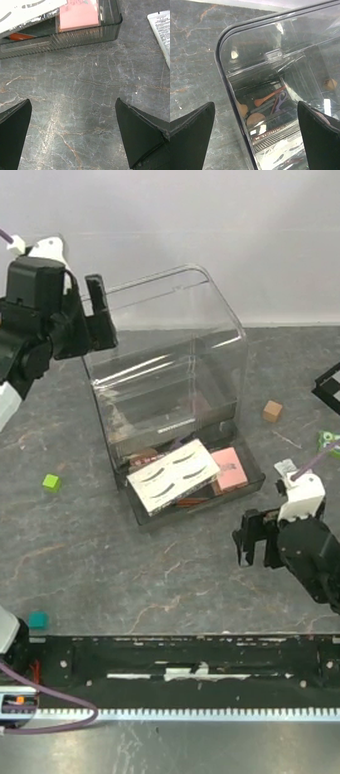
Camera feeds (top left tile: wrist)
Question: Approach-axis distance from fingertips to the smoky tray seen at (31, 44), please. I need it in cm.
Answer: 8.0

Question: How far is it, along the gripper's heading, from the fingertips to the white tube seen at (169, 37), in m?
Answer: 0.121

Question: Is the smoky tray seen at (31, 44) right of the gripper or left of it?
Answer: left

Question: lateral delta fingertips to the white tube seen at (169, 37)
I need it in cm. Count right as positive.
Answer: 14.5

